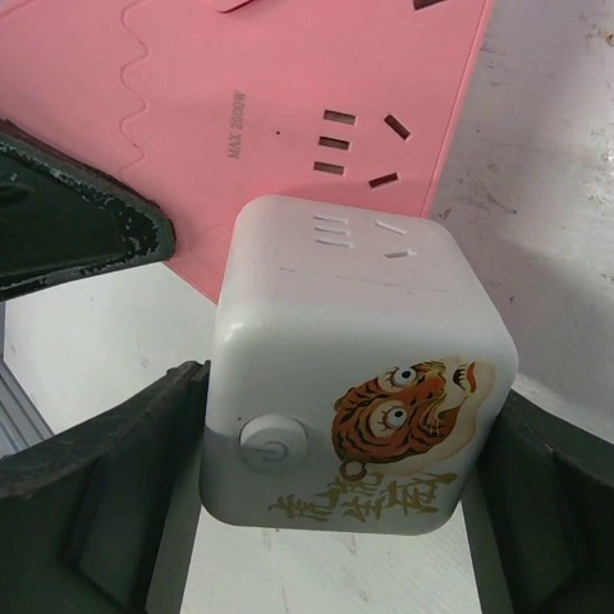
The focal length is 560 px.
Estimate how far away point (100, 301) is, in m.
0.400
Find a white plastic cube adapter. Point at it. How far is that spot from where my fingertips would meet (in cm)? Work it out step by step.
Where the fingertips would meet: pixel (332, 374), depth: about 14.9 cm
White plastic cube adapter: pixel (361, 377), depth: about 10.1 cm
Forward = object depth - fingertip depth = 10.1 - 14.9 = -4.8 cm
Right of the fingertips: about 0.6 cm
Down from the fingertips: about -0.5 cm
Straight-line distance = sqrt(forward^2 + right^2 + down^2) = sqrt((-4.8)^2 + 0.6^2 + (-0.5)^2) = 4.9 cm
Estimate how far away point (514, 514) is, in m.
0.076
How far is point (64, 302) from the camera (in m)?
0.451
